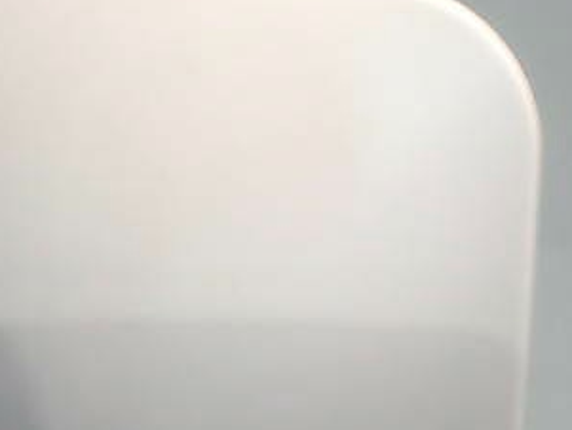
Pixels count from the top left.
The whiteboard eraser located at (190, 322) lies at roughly 8.7 cm from the camera.
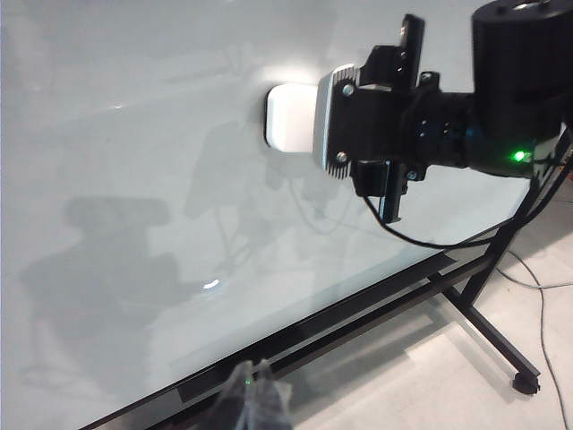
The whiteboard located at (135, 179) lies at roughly 36.4 cm from the camera.
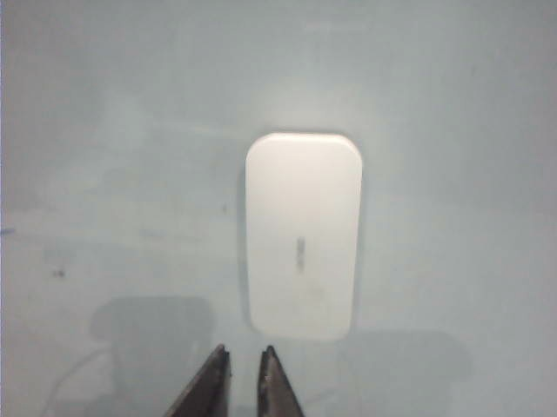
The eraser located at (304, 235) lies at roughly 24.1 cm from the camera.
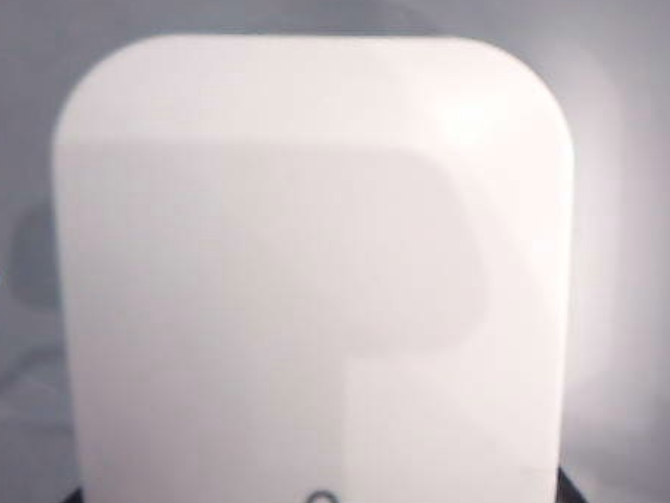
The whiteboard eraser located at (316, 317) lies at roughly 8.8 cm from the camera.
